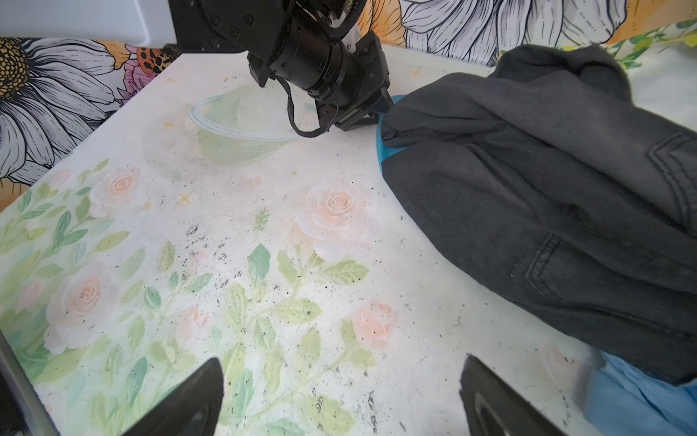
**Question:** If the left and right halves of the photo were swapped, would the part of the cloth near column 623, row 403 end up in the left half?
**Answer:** yes

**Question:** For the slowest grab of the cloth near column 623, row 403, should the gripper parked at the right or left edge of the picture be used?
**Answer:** left

